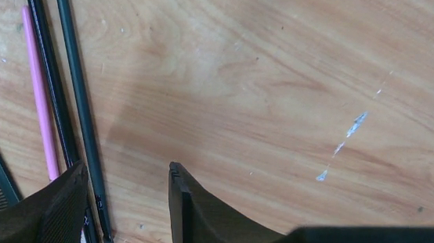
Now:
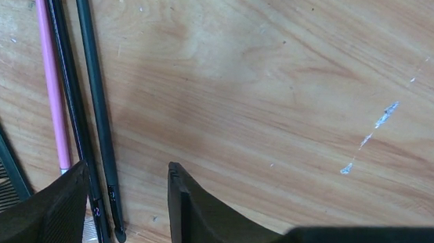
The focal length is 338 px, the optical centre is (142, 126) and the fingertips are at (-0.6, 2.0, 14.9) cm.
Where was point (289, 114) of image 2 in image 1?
[265, 125]
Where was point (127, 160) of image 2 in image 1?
[113, 171]
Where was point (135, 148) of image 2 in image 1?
[121, 159]
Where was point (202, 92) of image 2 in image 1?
[182, 106]
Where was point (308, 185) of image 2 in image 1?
[286, 192]
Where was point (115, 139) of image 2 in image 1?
[102, 152]
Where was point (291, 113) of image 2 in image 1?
[267, 124]
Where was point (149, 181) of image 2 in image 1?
[135, 191]
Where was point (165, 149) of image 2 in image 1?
[150, 160]
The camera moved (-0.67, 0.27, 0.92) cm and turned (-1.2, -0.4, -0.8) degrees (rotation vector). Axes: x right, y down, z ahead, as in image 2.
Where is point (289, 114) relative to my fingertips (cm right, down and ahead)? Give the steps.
Match in image 1: (265, 125)
Lens distortion: small
Without the rotation = (265, 125) rotated by (1.2, 0.4, 0.8) degrees = (268, 120)
Disparity in x = 268 - 289 = -21 px
Pixels from centre = 268 - 142 = 126 px
Depth = (focal length × move right - pixels from centre × move ahead) / disparity = (338 × (-0.67) - 126 × 0.92) / (-21) = (-226.46 - 115.92) / (-21) = -342.38 / (-21) = 16.3 cm
Right of the camera = (x - centre x) × depth / focal length = (289 - 142) × 16.3 / 338 = 7.1 cm
Down from the camera = (y - centre y) × depth / focal length = (114 - 126) × 16.3 / 338 = -0.6 cm
From the fingertips = (right, down, depth) - fingertips = (7.1, -0.6, 16.3) - (-0.6, 2.0, 14.9) = (7.7, -2.6, 1.4) cm
Between the fingers? no
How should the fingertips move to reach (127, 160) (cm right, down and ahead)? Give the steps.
Match in image 1: (113, 171)
Lens distortion: small
Without the rotation = (113, 171) rotated by (1.2, 0.4, 0.8) degrees = (115, 163)
Disparity in x = 115 - 127 = -12 px
Pixels from centre = 115 - 142 = -27 px
Depth = (focal length × move right - pixels from centre × move ahead) / disparity = (338 × (-0.67) - (-27) × 0.92) / (-12) = (-226.46 - (-24.84)) / (-12) = -201.62 / (-12) = 16.8 cm
Right of the camera = (x - centre x) × depth / focal length = (127 - 142) × 16.8 / 338 = -0.7 cm
Down from the camera = (y - centre y) × depth / focal length = (160 - 126) × 16.8 / 338 = 1.7 cm
From the fingertips = (right, down, depth) - fingertips = (-0.7, 1.7, 16.8) - (-0.6, 2.0, 14.9) = (-0.1, -0.3, 1.9) cm
Between the fingers? maybe
